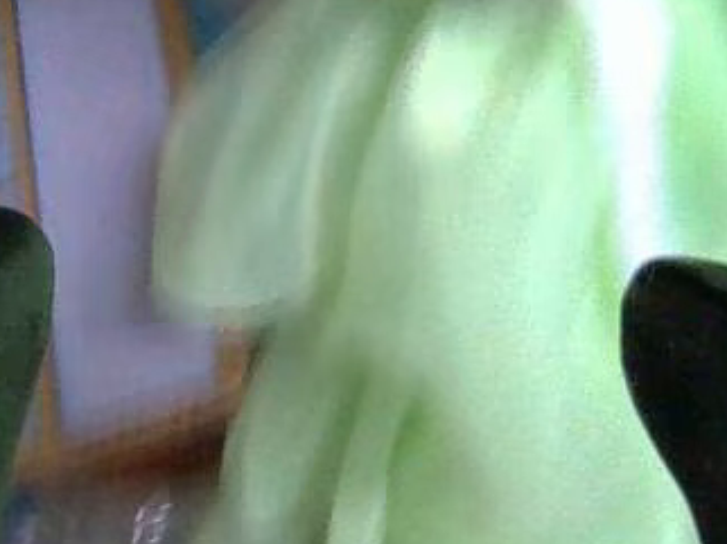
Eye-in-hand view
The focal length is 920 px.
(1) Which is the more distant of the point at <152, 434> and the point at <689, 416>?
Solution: the point at <152, 434>
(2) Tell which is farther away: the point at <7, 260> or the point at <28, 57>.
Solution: the point at <28, 57>
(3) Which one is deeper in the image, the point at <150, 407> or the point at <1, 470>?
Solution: the point at <150, 407>
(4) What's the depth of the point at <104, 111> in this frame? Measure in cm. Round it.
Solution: 46 centimetres
